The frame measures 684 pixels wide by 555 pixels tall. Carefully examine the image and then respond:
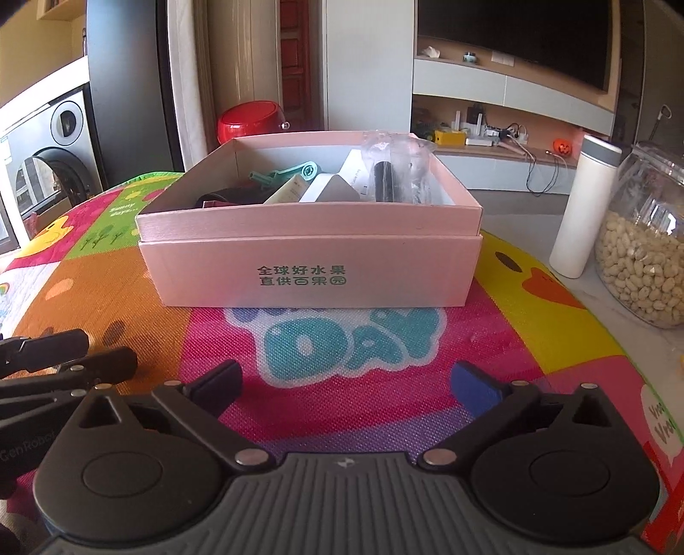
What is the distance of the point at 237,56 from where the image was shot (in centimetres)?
102.7

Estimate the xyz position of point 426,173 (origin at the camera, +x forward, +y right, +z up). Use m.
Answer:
(0.230, 0.062, 0.088)

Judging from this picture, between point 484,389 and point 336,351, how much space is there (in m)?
0.087

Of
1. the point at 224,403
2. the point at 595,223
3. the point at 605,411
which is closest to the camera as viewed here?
the point at 605,411

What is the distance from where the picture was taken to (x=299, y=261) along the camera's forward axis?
169 millimetres

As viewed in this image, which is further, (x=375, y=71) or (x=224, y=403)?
(x=375, y=71)

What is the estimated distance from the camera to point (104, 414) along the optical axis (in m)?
0.064

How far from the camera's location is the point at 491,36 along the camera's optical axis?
127.0cm

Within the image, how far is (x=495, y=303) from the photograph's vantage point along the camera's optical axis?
0.196 metres

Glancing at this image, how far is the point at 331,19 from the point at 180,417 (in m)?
1.659

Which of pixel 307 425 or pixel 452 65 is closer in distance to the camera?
pixel 307 425

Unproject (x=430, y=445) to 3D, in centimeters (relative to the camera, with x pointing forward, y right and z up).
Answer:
(12.4, 3.7, -6.8)

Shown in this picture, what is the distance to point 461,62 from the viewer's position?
4.324 ft

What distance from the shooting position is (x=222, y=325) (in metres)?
0.181

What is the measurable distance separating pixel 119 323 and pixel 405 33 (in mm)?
1670

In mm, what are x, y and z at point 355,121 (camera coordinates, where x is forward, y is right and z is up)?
(1448, 48, 839)

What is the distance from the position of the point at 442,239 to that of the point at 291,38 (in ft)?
5.930

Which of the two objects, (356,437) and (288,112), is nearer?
(356,437)

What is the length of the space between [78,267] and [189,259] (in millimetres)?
188

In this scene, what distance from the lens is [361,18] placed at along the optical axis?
3.635ft

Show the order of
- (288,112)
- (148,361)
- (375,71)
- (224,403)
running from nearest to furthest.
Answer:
(224,403) → (148,361) → (375,71) → (288,112)

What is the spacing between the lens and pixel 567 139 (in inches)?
71.94

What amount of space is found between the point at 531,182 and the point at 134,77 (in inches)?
88.01
